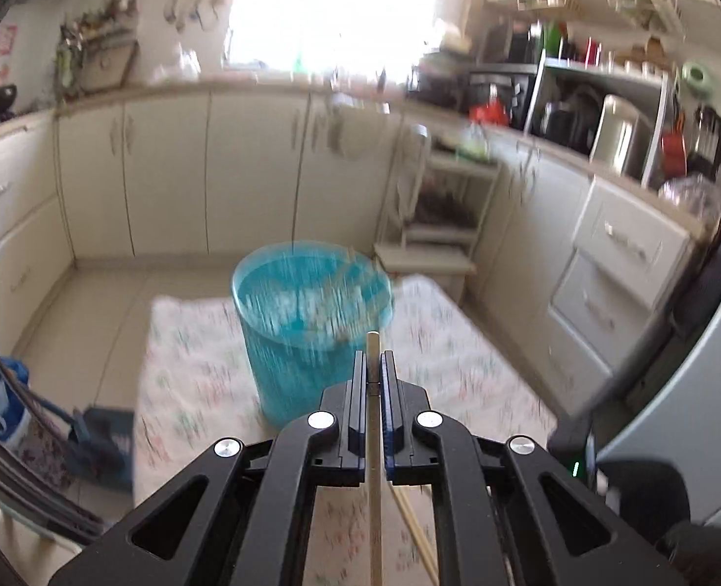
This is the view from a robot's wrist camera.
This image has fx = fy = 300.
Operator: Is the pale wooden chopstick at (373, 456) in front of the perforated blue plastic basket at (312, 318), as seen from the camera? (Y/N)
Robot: Y
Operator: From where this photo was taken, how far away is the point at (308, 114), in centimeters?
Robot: 96.8cm
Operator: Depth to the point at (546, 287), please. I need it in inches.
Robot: 35.1in
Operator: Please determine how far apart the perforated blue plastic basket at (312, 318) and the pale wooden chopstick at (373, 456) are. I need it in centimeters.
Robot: 22.9cm
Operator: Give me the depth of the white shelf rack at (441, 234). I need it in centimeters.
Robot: 112.7cm
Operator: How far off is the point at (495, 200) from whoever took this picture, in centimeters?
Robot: 110.1cm
